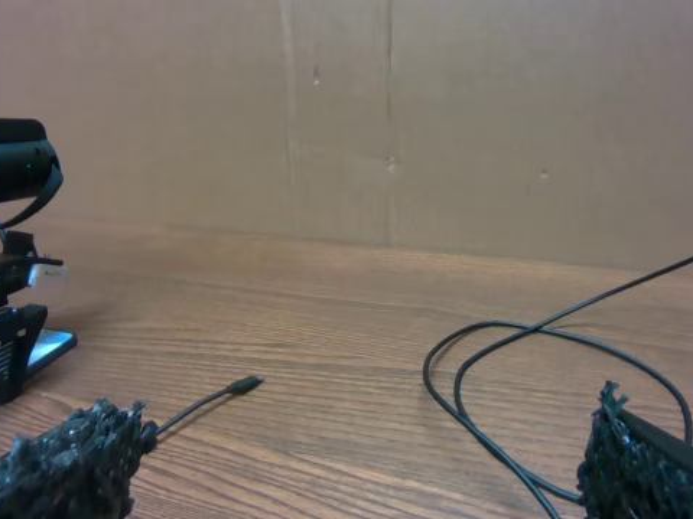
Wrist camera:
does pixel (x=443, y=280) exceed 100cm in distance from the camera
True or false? False.
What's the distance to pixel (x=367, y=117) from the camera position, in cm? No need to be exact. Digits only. 61
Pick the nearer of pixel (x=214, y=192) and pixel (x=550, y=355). pixel (x=550, y=355)
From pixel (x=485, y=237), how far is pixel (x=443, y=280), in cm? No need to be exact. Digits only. 10
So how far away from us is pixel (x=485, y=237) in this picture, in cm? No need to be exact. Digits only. 61
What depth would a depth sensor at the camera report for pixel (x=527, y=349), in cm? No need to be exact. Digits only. 43
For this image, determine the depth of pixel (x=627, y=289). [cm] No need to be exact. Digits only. 52
